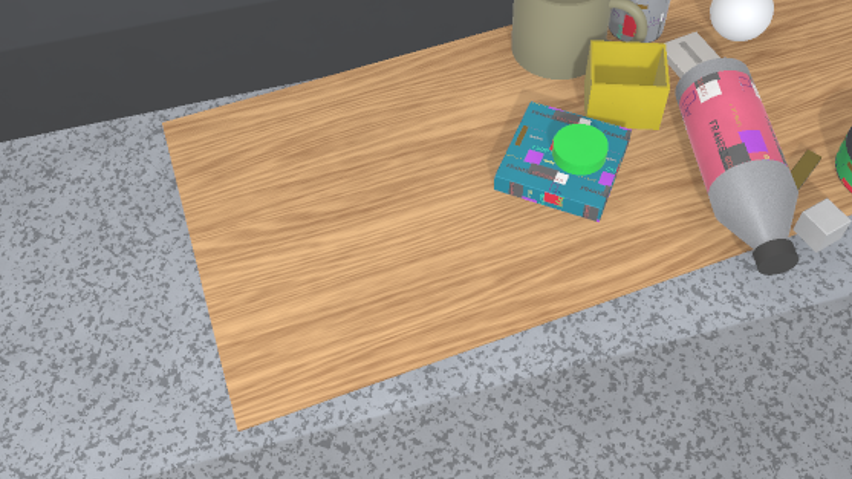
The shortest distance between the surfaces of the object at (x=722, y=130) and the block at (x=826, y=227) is 7 mm.
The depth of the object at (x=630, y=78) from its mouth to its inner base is 50 mm.
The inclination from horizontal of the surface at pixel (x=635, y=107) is 90 degrees.
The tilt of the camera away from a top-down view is 34 degrees.
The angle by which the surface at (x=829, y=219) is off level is 0 degrees.
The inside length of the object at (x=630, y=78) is 60 mm.
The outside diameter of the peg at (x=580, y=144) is 45 mm.
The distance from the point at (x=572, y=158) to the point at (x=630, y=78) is 130 mm.
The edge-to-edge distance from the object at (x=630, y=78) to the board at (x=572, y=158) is 5 mm.
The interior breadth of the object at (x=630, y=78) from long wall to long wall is 49 mm.
